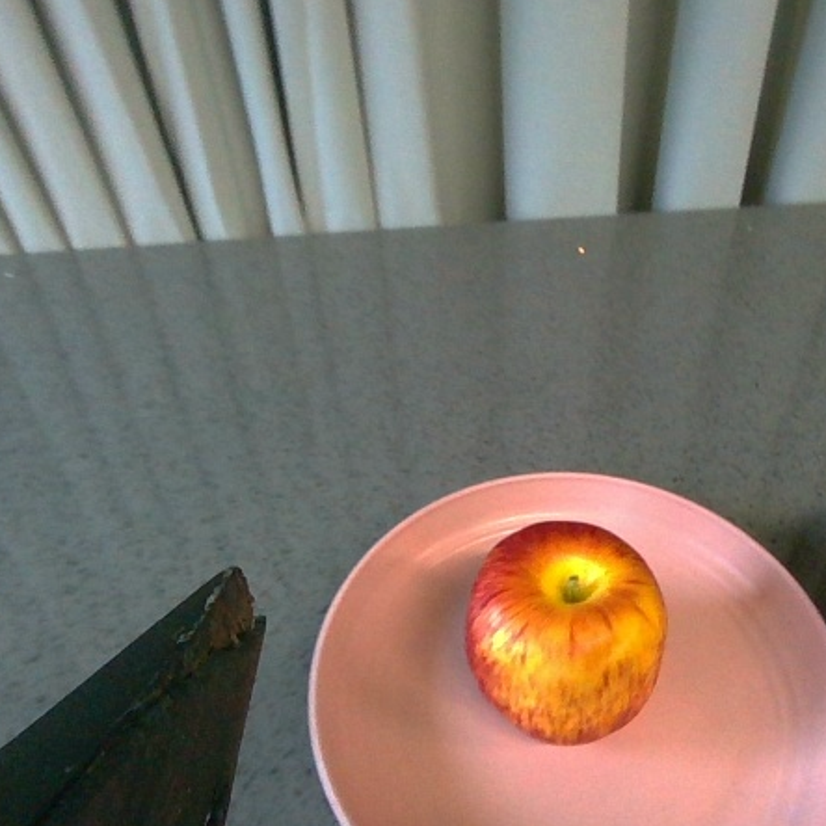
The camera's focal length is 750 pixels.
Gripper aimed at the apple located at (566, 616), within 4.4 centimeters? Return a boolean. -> False
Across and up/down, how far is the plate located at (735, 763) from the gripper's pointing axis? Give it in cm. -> Right by 8 centimeters, down by 17 centimeters.
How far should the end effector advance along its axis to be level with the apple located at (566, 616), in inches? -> Approx. 4 inches.
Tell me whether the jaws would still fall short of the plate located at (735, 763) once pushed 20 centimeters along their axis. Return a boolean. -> False
